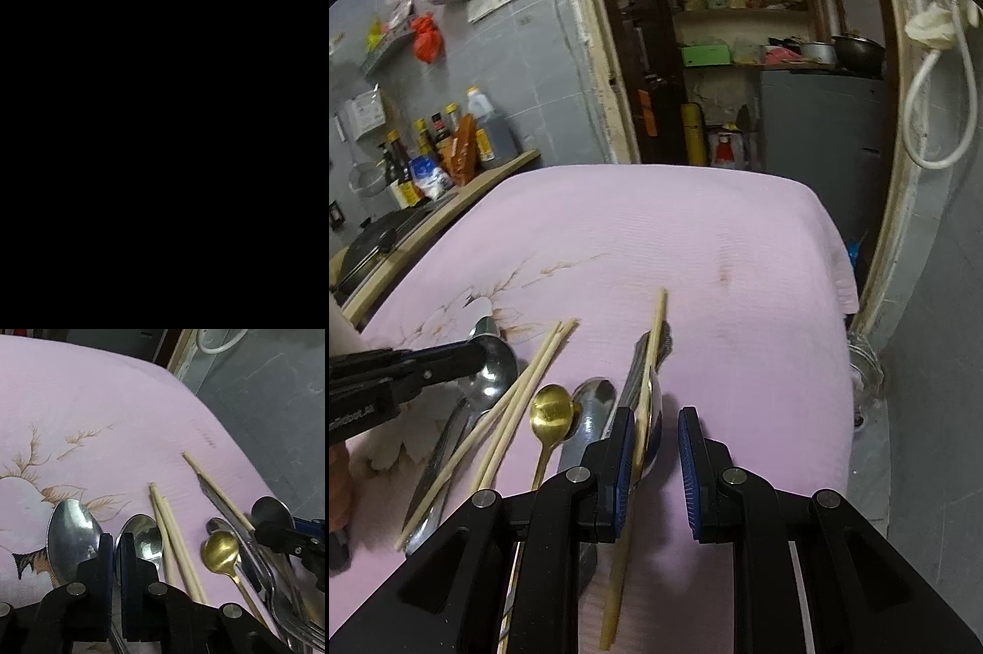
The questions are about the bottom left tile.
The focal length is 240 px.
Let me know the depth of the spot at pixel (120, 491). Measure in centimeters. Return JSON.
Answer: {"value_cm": 16.8}
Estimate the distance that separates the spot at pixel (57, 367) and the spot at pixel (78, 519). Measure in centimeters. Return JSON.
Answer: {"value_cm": 20.1}
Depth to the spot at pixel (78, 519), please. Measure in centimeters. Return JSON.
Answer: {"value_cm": 12.6}
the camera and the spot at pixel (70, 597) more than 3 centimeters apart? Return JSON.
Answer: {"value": true}
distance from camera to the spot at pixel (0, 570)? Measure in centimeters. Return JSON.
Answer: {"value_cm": 9.8}
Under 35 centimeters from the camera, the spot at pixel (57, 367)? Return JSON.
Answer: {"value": true}
